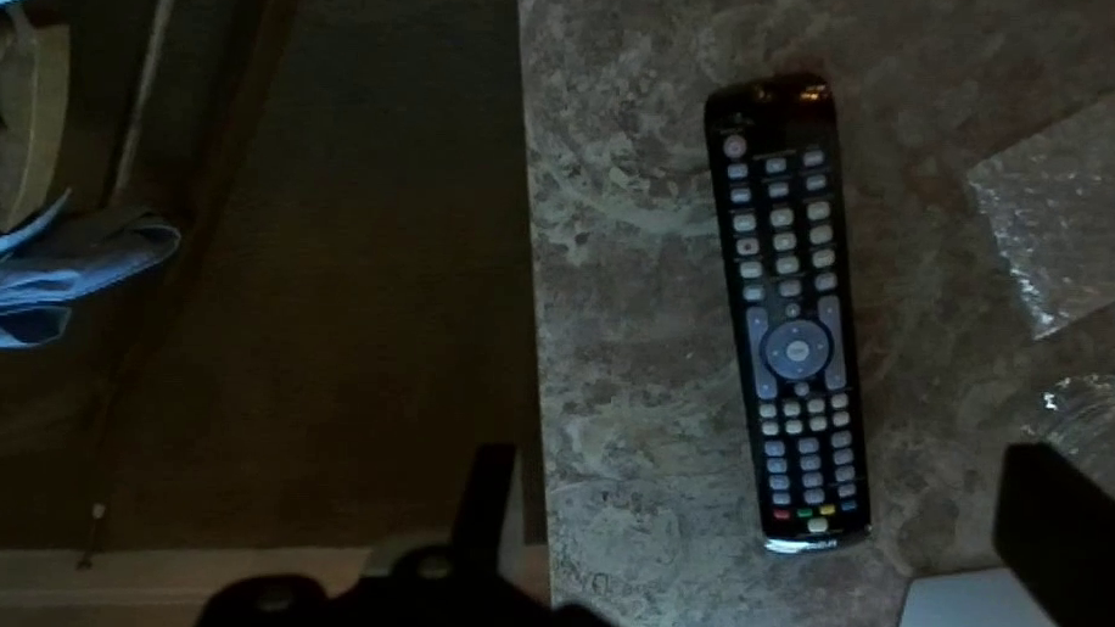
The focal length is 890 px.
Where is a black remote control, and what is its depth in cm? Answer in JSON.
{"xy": [772, 143], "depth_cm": 32.1}
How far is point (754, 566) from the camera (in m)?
0.437
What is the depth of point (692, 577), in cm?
44.0
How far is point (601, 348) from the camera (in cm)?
39.4
